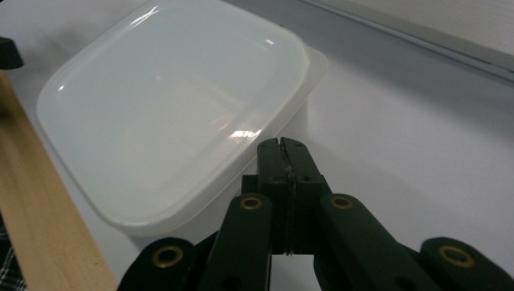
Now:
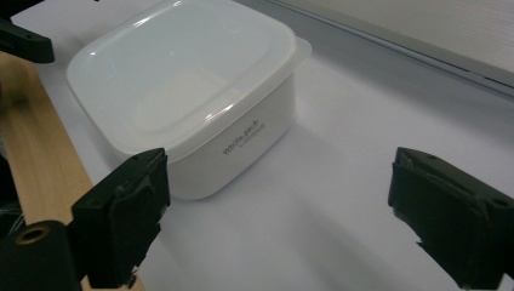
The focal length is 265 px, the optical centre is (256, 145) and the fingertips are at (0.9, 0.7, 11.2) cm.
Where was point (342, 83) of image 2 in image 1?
[353, 84]
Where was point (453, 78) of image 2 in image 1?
[471, 71]
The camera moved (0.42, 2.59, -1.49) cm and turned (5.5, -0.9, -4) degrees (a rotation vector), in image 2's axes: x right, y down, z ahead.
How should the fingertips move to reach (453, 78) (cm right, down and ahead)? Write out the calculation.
Same point in image 1: (471, 71)
Lens distortion: small
With the camera's turn undone = (471, 71) rotated by (-5.5, 0.9, 4) degrees = (478, 112)
Shift in y = 112 − 78 = 34 px
Pixels from centre = 112 − 145 = -33 px
Depth = (focal length × move down − pixels from centre × move ahead) ÷ shift = (265 × 2.59 − (-33) × (-1.49)) ÷ 34 = (686.35 − 49.17) ÷ 34 = 637.18 ÷ 34 = 18.7 cm
Right of the camera ≈ 14.1 cm
Down from the camera ≈ -4.8 cm
From the fingertips = (right, down, depth) − fingertips = (14.1, -4.8, 18.7) − (0.9, 0.7, 11.2) = (13.2, -5.5, 7.5) cm
Between the fingers? no
